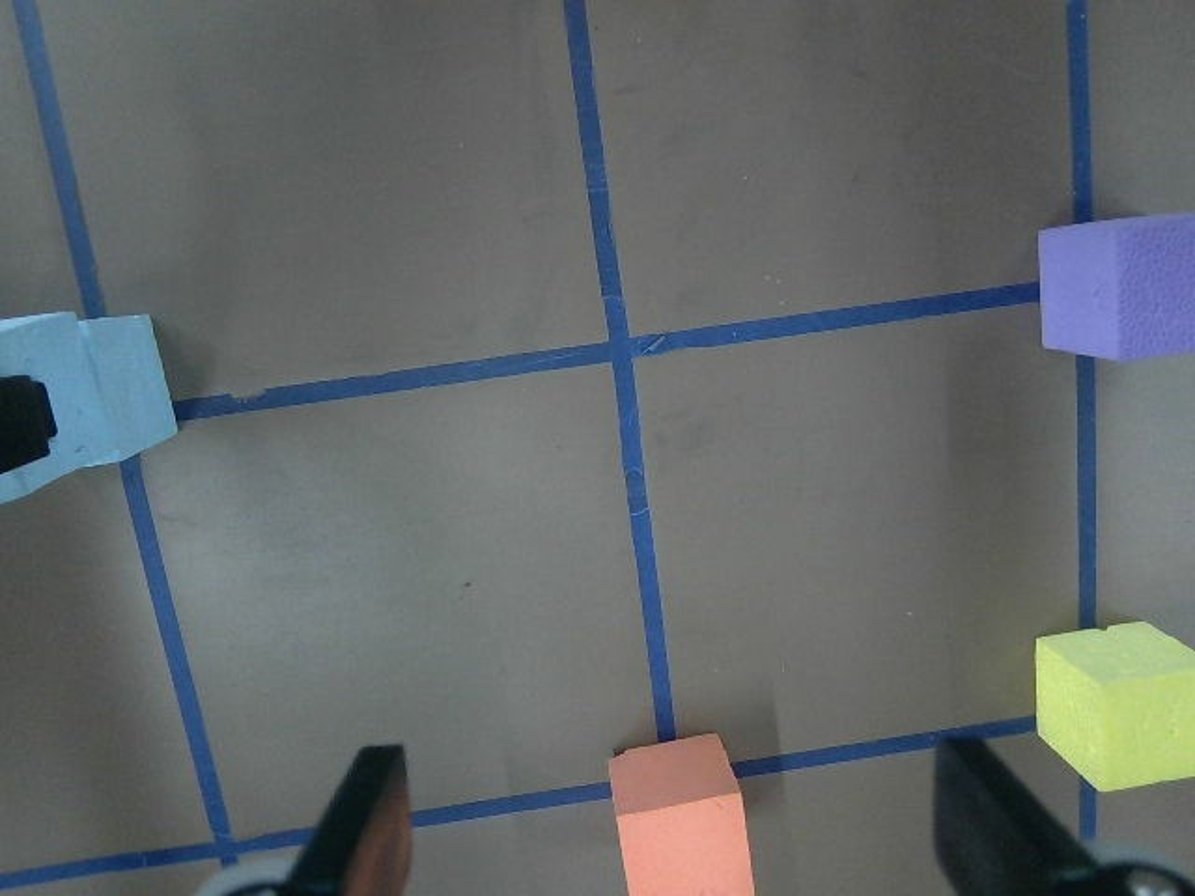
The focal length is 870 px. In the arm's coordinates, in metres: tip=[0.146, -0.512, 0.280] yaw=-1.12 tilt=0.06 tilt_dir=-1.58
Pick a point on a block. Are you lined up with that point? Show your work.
Block: pixel (1117, 686)
Where the gripper would land: (594, 485)
Error right in the picture ~ 0.248 m
Error up in the picture ~ -0.099 m
Picture right, in the arm's axes = (cos(yaw), sin(yaw)) = (cos(-1.12), sin(-1.12)) = (0.436, -0.900)
Picture up, in the arm's axes = (-sin(yaw), cos(yaw)) = (0.900, 0.436)
Move = error right * picture right + error up * picture up = 0.248 * (0.436, -0.900) + (-0.099) * (0.900, 0.436) = (0.019, -0.266) m
Goal = tip + move = (0.146, -0.512) + (0.019, -0.266) = (0.165, -0.778) m
Length of the move = sqrt(0.019**2 + (-0.266)**2) = 0.267 m
Lined up (within 0.02 m)? 0.267 >= 0.02, so no
